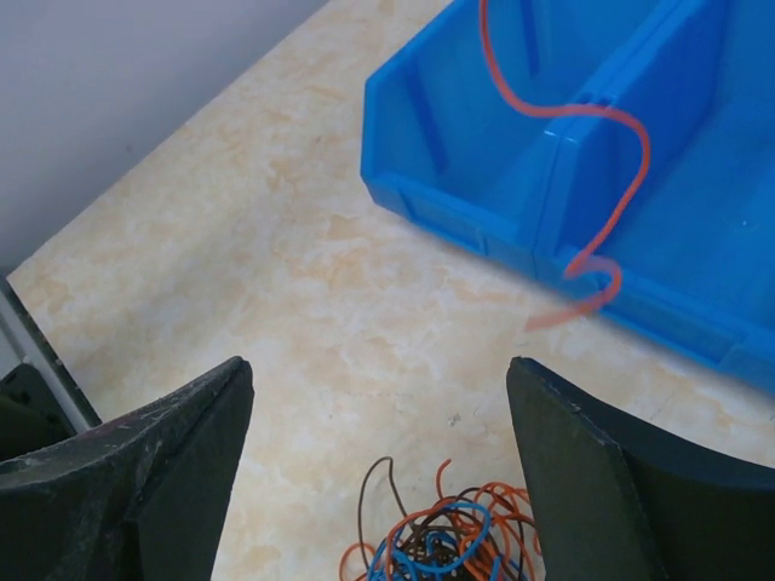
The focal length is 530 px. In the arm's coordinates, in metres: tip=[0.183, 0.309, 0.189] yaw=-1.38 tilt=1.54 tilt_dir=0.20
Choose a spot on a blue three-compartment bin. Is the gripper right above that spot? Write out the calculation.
Blue three-compartment bin: at (755, 159)
Where the gripper would land: (484, 525)
Error right in the image ≈ 0.212 m
Error up in the image ≈ 0.215 m
Image right, in the arm's axes = (cos(yaw), sin(yaw)) = (cos(-1.38), sin(-1.38)) = (0.190, -0.982)
Image up, in the arm's axes = (-sin(yaw), cos(yaw)) = (0.982, 0.190)
Move = error right * image right + error up * image up = 0.212 * (0.190, -0.982) + 0.215 * (0.982, 0.190) = (0.251, -0.167) m
New position = tip + move = (0.183, 0.309) + (0.251, -0.167) = (0.434, 0.142) m
Length of the move = sqrt(0.251^2 + (-0.167)^2) = 0.301 m
Lined up (within 0.02 m)? 0.301 >= 0.02, so no
